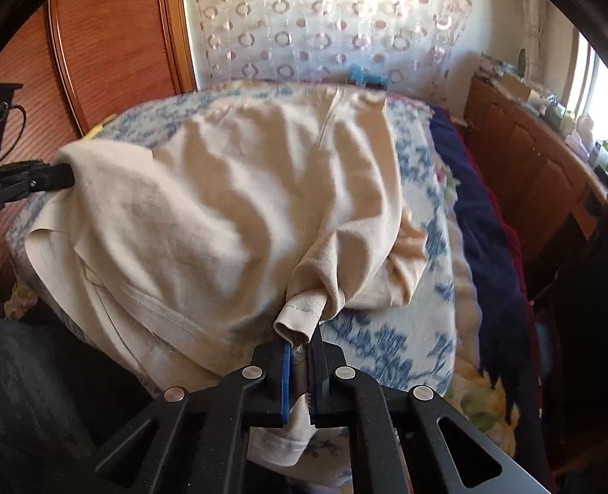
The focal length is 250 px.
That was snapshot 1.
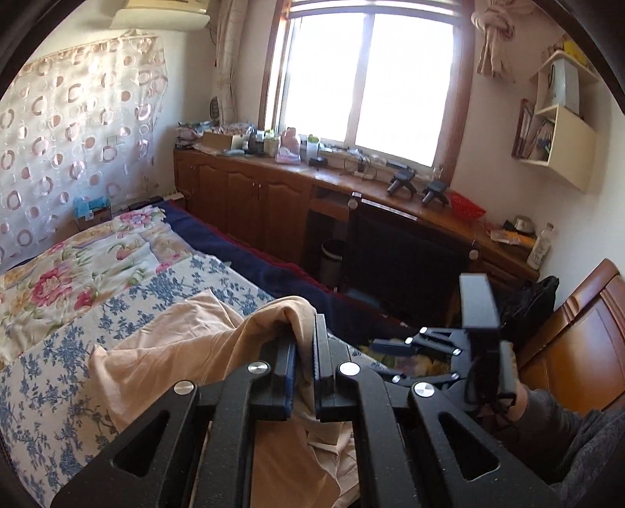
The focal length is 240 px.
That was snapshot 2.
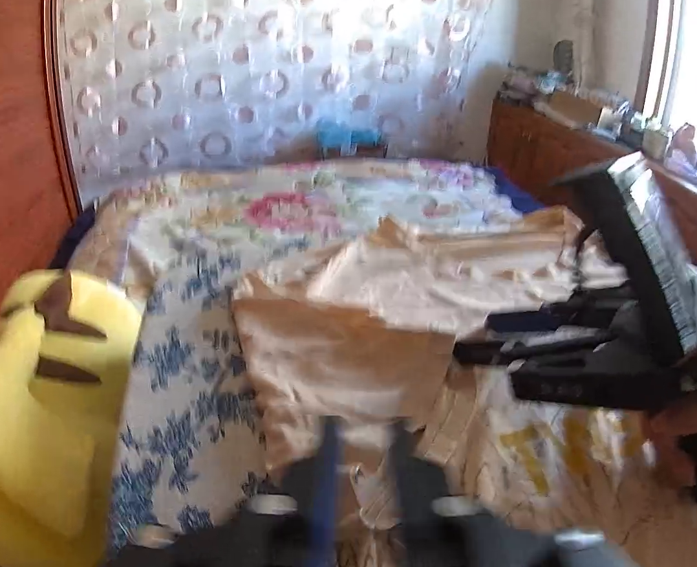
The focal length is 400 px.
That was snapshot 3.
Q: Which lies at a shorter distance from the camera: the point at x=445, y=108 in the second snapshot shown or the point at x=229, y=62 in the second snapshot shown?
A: the point at x=445, y=108 in the second snapshot shown
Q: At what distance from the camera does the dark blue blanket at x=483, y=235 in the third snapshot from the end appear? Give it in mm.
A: approximately 539 millimeters
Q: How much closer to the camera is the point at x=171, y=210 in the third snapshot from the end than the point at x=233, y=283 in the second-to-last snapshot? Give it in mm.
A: 319 millimeters
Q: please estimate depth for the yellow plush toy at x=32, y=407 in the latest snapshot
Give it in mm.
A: approximately 280 millimeters
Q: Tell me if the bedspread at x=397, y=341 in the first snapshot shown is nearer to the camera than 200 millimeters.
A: yes
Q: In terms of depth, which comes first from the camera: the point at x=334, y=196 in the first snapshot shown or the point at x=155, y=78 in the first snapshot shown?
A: the point at x=334, y=196 in the first snapshot shown
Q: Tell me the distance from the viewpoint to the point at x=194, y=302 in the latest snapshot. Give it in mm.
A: approximately 310 millimeters
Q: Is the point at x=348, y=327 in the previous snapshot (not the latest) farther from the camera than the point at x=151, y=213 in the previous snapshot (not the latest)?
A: no
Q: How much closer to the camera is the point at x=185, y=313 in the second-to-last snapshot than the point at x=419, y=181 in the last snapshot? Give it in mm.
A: 996 millimeters
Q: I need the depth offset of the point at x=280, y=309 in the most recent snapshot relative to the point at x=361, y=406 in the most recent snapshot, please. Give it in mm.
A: approximately 62 millimeters
